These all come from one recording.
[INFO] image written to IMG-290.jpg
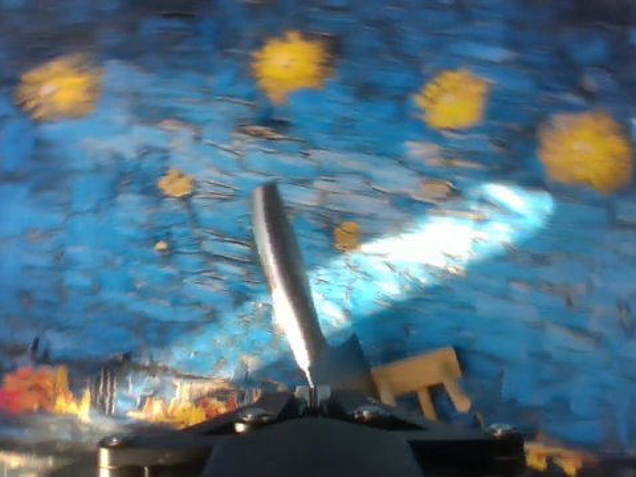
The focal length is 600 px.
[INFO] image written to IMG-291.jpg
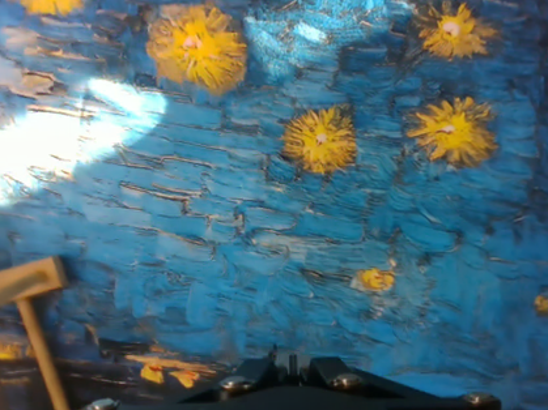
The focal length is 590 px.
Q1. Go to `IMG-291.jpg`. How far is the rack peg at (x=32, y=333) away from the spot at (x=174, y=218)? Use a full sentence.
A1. Measured point to point, the rack peg at (x=32, y=333) and the spot at (x=174, y=218) are 0.126m apart.

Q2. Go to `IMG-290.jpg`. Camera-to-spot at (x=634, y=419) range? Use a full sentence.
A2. Relative to the camera, the spot at (x=634, y=419) sits at a depth of 0.436m.

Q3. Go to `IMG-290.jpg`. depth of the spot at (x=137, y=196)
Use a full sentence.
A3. From where the picture was taken, the spot at (x=137, y=196) is about 0.453m away.

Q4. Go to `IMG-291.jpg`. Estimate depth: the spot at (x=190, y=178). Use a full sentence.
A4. The spot at (x=190, y=178) appears at a camera distance of 0.414m.

